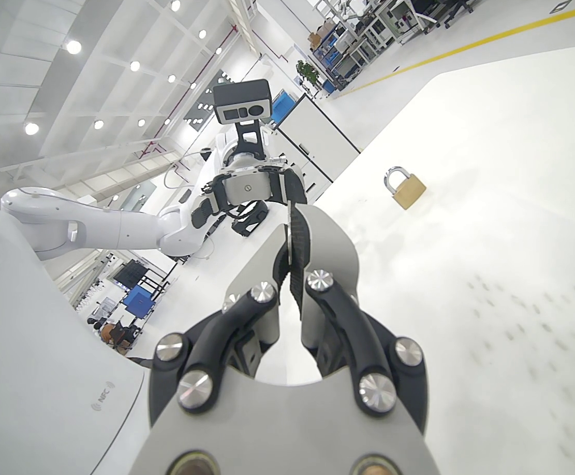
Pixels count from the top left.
Between the surface at (430, 106) and the brass padlock at (406, 188), which is at greater depth?
A) the surface at (430, 106) B) the brass padlock at (406, 188)
A
please estimate depth for the surface at (294, 330)
A) 16.3 inches B) 10.5 inches
A
Does the camera see the surface at (40, 115) at a greater distance than the surface at (507, 26)?
A) Yes B) No
A
Is it more than 50 inches from the camera to the surface at (53, 113)?
A) No B) Yes
B
Tell me the distance between the camera and the surface at (504, 303).
A) 7.8 inches B) 16.5 inches
A
Please determine how far apart the surface at (507, 26) and the brass padlock at (406, 188) are.
A) 111.1 inches B) 169.9 inches C) 259.7 inches D) 72.7 inches
A
I'd like the distance from the camera to the surface at (397, 128).
A) 155.8 inches B) 22.7 inches C) 43.1 inches D) 81.9 inches
B
How far apart are the surface at (294, 330) and the surface at (397, 128) in real space, point to point?
A) 11.4 inches B) 20.1 inches
B
